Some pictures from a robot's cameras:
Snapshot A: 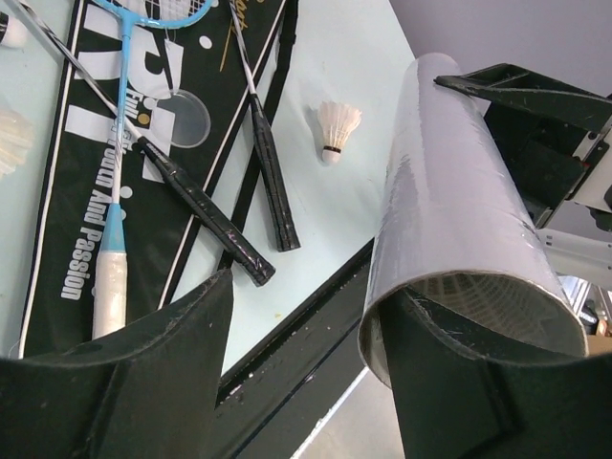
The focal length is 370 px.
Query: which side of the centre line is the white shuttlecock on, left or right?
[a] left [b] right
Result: [a]
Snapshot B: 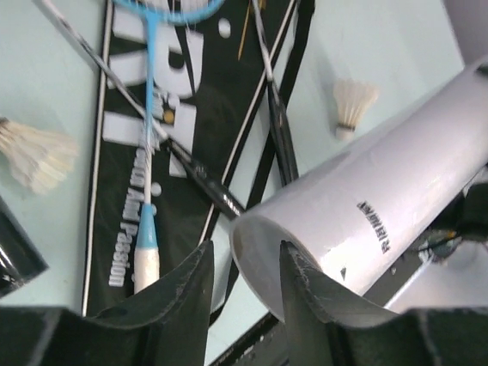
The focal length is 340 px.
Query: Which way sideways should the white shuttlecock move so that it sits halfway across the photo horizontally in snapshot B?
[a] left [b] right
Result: [b]
